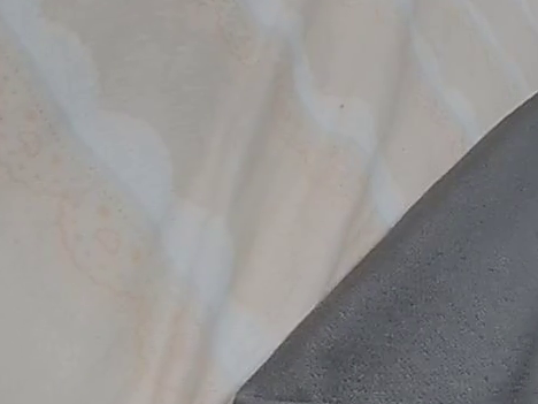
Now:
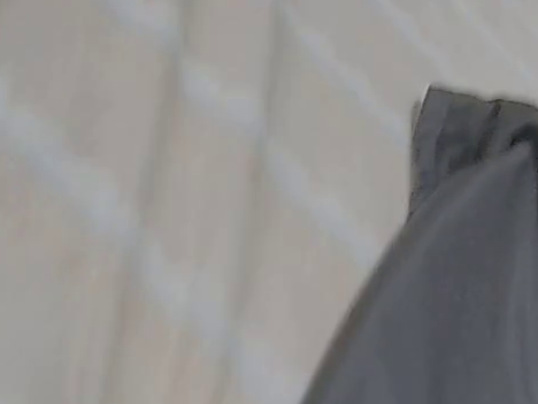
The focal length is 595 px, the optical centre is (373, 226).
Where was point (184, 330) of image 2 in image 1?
[330, 140]
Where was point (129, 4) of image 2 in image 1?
out of view
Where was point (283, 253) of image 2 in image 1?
[420, 119]
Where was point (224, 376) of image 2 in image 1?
[363, 197]
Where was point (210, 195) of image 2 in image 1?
[362, 42]
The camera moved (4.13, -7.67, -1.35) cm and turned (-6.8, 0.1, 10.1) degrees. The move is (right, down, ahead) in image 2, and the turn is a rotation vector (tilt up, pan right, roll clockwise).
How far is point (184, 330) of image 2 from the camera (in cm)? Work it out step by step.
Same point in image 1: (330, 140)
Lens distortion: too large to triangulate
Depth by eye ≈ 18.4 cm
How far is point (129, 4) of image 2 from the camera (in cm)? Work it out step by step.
Same point in image 1: out of view, so can't triangulate
Depth by eye ≈ 22.7 cm
